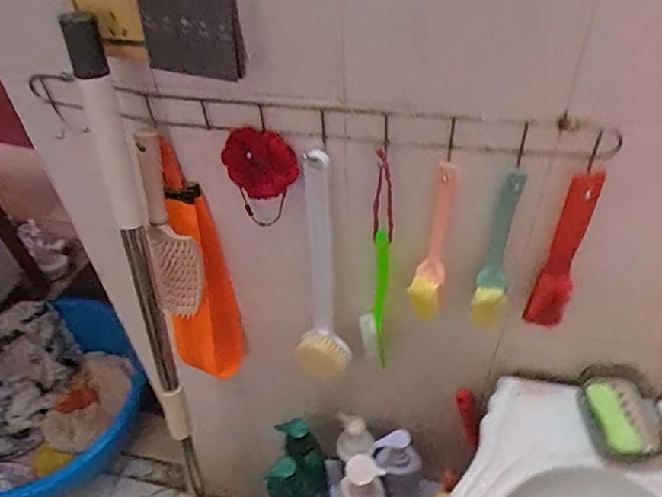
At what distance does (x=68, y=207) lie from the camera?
721 mm

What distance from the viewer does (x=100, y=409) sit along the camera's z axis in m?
1.469

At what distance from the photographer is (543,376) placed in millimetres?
707

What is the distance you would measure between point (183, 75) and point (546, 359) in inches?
21.41

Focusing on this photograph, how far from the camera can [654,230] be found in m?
0.533

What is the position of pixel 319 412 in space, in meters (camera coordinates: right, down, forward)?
(-0.020, 0.283, 0.924)

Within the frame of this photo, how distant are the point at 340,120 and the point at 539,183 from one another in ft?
0.673

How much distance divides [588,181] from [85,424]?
4.641 feet

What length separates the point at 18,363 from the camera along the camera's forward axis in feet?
4.552

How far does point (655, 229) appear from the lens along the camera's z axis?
53.1 centimetres

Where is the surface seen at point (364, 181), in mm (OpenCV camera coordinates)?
(36, -71, 573)

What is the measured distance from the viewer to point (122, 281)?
2.762 ft

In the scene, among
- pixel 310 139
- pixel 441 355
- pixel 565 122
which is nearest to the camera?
pixel 565 122

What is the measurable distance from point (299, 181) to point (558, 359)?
15.72 inches

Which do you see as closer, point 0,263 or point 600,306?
point 600,306

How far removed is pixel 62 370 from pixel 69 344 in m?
0.072

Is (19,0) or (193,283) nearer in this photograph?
(19,0)

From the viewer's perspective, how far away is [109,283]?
84.0 centimetres

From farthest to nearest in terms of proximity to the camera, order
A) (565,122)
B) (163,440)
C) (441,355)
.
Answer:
(163,440) → (441,355) → (565,122)

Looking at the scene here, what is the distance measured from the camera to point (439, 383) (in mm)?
854

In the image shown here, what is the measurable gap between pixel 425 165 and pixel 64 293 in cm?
137.3

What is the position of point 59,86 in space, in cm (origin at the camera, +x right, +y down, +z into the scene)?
(-29.8, -17.7, 58.8)

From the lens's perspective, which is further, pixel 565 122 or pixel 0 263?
pixel 0 263
